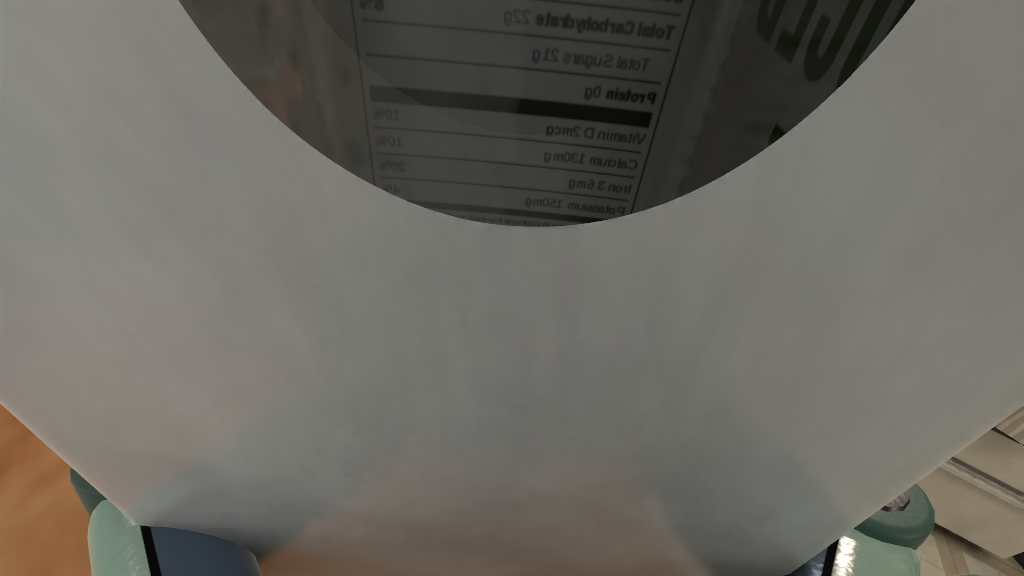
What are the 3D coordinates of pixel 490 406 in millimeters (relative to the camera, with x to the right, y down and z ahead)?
(-1, 7, 28)

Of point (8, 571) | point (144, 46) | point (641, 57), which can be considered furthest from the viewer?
point (8, 571)

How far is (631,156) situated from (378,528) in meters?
0.075

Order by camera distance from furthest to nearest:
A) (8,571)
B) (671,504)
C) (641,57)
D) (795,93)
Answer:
(8,571) → (641,57) → (795,93) → (671,504)

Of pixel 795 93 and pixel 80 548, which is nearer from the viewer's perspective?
pixel 795 93

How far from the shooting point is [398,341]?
25 millimetres

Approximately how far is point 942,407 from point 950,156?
0.017 m

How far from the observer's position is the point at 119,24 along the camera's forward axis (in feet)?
0.051

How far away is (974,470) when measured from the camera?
1.329 metres

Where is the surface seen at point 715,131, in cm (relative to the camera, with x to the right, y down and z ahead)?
(3.3, -2.5, 7.9)

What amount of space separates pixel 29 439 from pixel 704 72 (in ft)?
0.813

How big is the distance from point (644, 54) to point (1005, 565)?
7.314 ft

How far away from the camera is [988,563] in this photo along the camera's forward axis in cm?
147.9

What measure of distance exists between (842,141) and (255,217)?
0.073 ft

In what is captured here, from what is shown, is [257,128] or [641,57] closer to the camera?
[257,128]

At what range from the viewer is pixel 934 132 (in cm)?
1.7

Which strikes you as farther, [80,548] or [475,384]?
[80,548]

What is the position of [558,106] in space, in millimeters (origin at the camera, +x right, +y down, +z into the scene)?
(8, -32, 86)

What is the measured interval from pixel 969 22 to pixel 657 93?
2.92 inches

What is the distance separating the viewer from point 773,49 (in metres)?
0.064

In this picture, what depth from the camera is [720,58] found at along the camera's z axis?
7.7 cm

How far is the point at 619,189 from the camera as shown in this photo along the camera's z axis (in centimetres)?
9.6

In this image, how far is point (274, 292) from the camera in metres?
0.023
